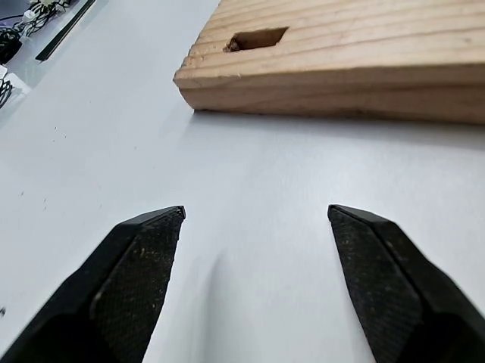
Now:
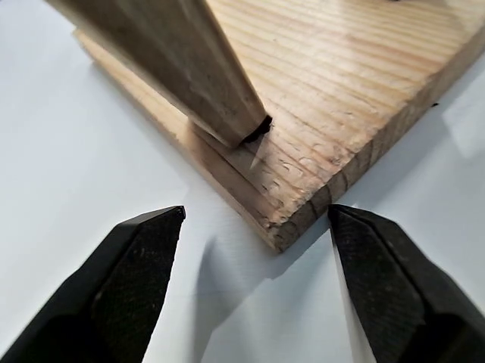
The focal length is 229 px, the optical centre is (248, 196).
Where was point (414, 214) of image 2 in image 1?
out of view
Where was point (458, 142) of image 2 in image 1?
out of view
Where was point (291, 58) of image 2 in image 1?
out of view
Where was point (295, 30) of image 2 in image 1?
out of view
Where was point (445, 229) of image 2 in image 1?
out of view
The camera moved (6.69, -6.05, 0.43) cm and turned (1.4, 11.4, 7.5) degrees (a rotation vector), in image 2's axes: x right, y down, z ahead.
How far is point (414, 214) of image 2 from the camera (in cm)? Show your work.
Same point in image 1: out of view, so can't triangulate
Depth ≈ 9.3 cm
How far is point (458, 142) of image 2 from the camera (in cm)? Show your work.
Same point in image 1: out of view, so can't triangulate
Depth ≈ 10.0 cm
